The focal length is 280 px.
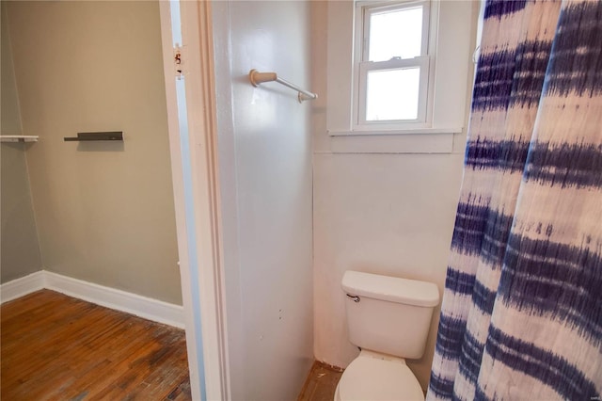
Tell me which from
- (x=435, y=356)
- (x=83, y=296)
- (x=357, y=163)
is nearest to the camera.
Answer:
(x=435, y=356)

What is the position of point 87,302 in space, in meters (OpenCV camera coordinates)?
(-1.66, 0.80, 2.19)

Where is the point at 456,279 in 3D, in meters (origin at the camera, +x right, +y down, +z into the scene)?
(0.35, 0.18, 0.63)

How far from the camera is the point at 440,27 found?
116 centimetres

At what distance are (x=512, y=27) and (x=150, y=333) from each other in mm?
2270

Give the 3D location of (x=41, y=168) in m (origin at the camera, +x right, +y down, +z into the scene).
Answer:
(-1.99, -0.25, 2.15)

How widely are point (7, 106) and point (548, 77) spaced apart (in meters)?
3.05

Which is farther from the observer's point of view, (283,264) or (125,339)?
(125,339)

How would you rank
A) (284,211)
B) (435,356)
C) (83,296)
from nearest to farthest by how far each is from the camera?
(435,356), (284,211), (83,296)

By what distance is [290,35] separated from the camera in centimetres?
112

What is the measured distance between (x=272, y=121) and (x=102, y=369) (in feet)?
5.43

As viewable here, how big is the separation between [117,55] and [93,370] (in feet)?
6.02

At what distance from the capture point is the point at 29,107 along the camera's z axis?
81.9 inches

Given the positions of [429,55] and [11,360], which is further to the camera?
[11,360]

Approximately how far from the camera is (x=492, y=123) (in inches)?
21.7

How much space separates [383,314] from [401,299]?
119 millimetres

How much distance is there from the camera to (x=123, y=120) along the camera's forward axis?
1788 mm

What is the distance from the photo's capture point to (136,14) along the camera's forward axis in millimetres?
1640

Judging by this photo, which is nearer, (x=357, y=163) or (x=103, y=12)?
(x=357, y=163)

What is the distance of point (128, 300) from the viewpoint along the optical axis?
6.74 feet

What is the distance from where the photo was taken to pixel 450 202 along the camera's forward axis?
49.4 inches

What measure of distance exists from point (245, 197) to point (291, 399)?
1081 mm

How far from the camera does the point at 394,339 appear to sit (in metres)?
1.25
